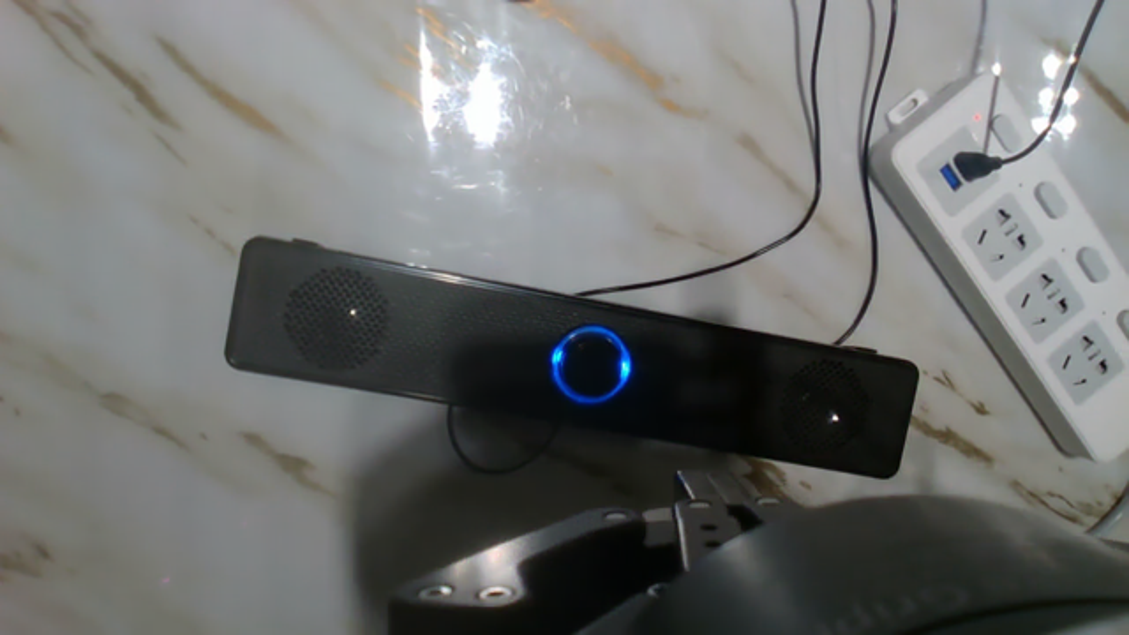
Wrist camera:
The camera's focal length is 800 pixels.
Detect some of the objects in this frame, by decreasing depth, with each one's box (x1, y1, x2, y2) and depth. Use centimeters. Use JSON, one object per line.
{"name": "white power strip", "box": [871, 74, 1129, 460], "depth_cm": 41.0}
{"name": "black USB plug", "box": [953, 152, 1004, 182], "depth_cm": 39.5}
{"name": "black soundbar speaker", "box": [226, 238, 919, 478], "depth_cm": 34.6}

